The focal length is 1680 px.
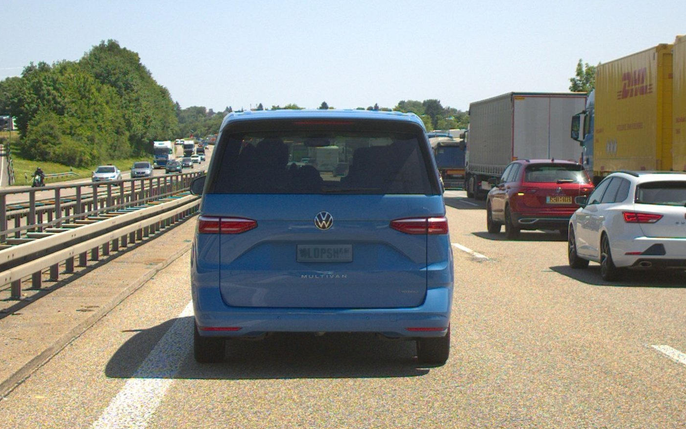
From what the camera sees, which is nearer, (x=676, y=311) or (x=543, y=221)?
(x=676, y=311)

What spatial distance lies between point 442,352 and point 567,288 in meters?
8.40

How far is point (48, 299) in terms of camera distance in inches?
659

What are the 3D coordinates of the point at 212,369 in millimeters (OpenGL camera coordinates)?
(-933, -1098, -12010)

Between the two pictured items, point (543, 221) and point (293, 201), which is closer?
point (293, 201)

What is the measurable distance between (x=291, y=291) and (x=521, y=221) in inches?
915

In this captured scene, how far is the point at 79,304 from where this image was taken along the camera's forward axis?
16.3 metres

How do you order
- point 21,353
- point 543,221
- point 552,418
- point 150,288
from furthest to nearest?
point 543,221, point 150,288, point 21,353, point 552,418

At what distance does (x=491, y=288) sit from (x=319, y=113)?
8.55 m

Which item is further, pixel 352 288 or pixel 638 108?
pixel 638 108

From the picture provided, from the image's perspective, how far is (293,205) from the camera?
37.3ft

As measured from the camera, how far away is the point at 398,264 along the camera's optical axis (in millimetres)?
11432

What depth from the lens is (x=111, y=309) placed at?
52.2 ft

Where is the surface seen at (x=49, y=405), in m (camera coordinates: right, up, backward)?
(-1.79, -1.15, -10.25)

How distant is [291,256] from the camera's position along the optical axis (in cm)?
1140

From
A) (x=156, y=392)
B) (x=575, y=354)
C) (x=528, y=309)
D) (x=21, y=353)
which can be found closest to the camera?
(x=156, y=392)

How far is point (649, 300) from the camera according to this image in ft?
60.8

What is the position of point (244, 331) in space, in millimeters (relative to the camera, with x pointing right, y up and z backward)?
(-665, -783, -11349)

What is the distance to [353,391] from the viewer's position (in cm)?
1099

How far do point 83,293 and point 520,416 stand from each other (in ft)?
27.4

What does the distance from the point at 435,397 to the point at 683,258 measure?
33.6 feet

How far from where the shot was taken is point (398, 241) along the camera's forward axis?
11.4m

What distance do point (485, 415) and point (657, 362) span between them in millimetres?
3152
